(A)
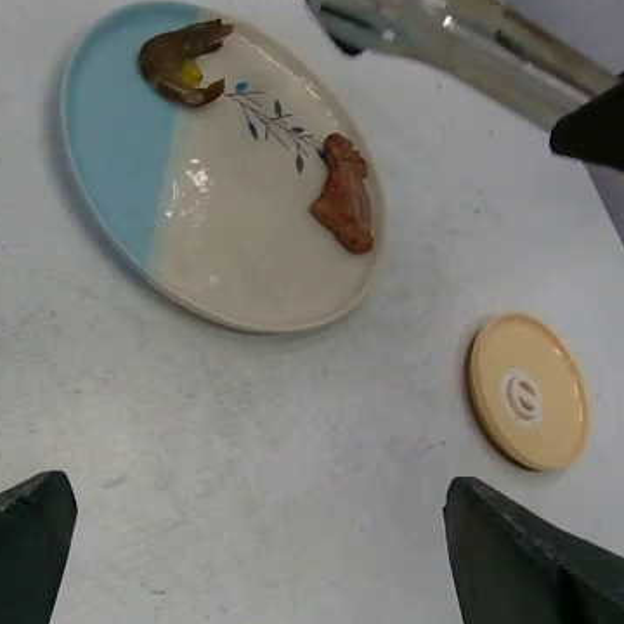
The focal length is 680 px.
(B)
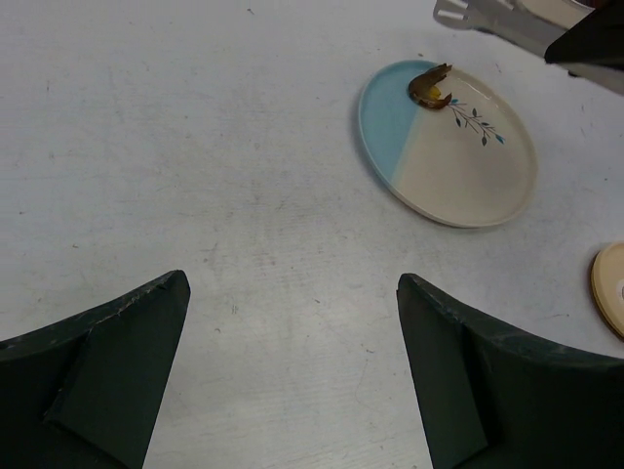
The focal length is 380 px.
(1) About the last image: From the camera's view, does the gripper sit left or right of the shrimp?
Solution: left
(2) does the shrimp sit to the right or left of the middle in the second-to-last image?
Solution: left
